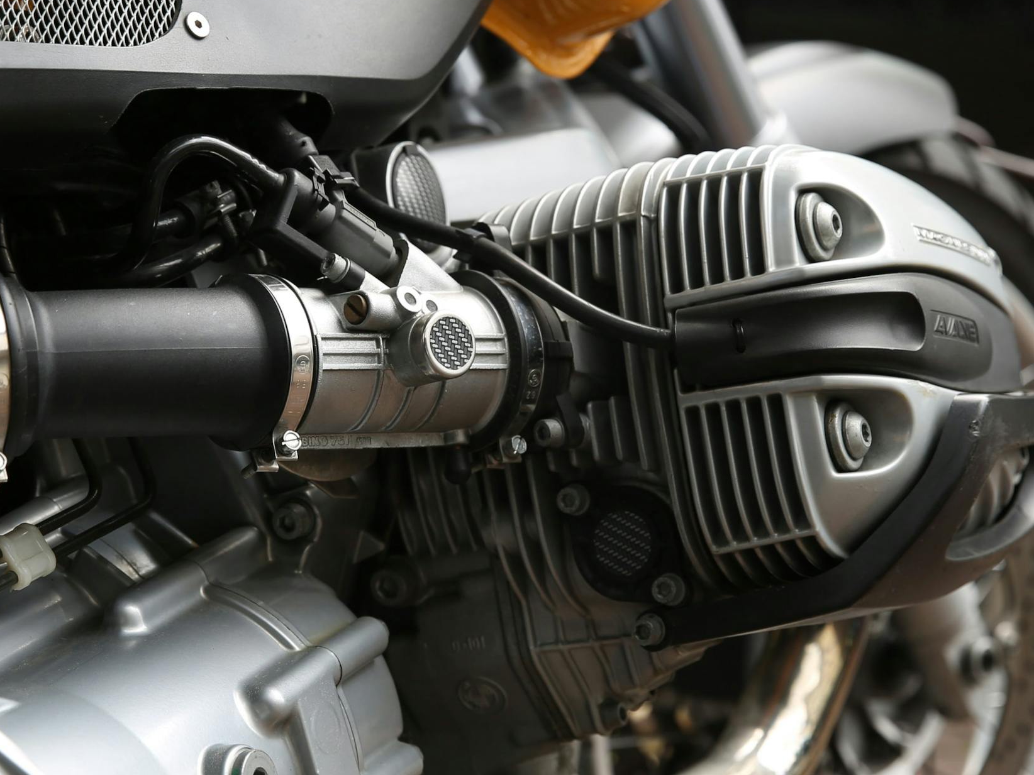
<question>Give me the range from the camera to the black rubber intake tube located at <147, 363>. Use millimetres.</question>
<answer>1141</answer>
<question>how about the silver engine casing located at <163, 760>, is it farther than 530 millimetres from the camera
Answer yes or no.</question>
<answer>yes</answer>
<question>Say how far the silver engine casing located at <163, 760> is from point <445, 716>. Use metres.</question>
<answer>0.250</answer>
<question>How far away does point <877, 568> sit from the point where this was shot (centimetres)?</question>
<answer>128.0</answer>
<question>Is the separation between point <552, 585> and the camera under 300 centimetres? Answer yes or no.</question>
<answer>yes</answer>
